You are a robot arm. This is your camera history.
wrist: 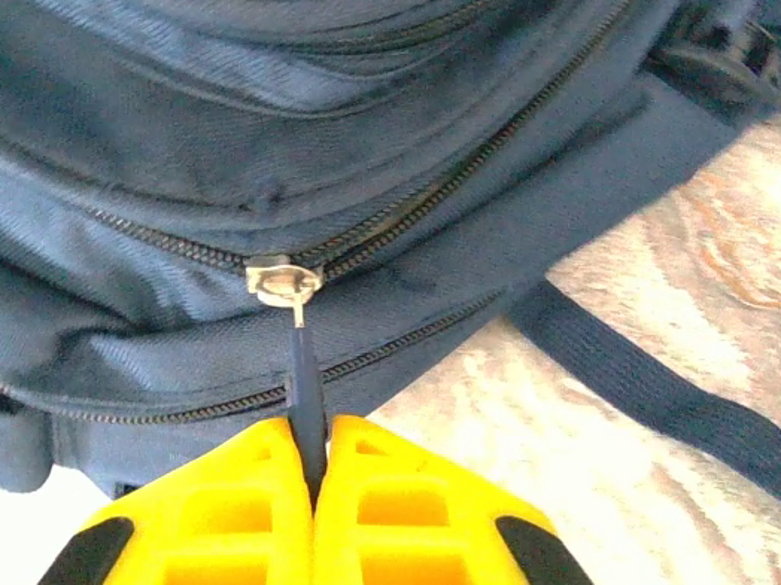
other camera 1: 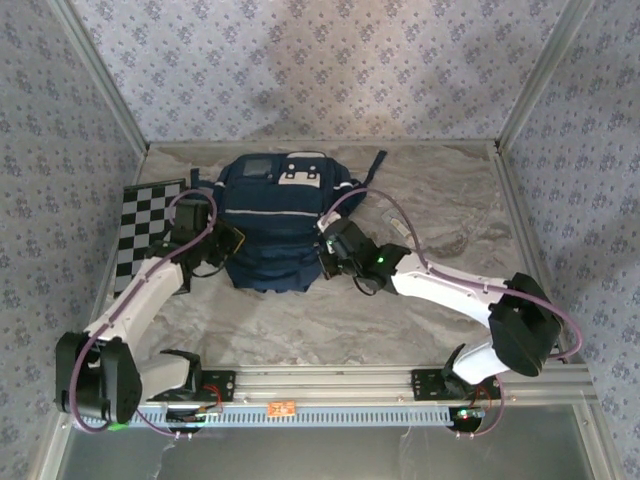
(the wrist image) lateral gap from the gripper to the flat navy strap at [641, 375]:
117 mm right.
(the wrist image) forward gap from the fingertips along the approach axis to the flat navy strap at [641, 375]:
93 mm.
